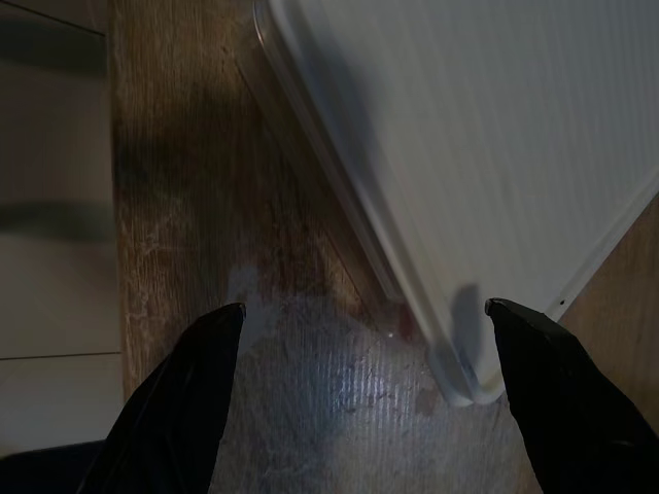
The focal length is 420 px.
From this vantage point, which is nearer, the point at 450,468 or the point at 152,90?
the point at 152,90

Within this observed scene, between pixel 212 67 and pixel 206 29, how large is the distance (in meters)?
0.011

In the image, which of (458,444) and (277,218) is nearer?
(277,218)

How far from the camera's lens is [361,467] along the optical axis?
0.174 m

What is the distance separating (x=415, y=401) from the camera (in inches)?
7.00

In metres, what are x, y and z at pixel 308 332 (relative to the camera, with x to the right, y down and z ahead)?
(-0.008, 0.033, 0.150)

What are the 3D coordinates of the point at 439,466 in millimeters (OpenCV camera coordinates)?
(50, 104, 191)

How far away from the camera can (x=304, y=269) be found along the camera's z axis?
144 mm

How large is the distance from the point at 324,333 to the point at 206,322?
6.6cm

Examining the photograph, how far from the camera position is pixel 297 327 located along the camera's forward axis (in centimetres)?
14.8

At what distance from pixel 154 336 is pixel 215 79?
0.082 metres

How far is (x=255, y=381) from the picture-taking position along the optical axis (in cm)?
14.7

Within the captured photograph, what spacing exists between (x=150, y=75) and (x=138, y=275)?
6.0 cm

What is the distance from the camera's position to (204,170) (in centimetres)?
13.0

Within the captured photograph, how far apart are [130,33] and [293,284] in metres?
0.091

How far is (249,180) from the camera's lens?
0.135 meters

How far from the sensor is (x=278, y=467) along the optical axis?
0.158 meters

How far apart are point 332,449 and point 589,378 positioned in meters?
0.118

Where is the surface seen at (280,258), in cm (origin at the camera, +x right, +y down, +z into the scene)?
(-1.7, 0.6, 14.1)

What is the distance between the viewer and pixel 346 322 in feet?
0.507
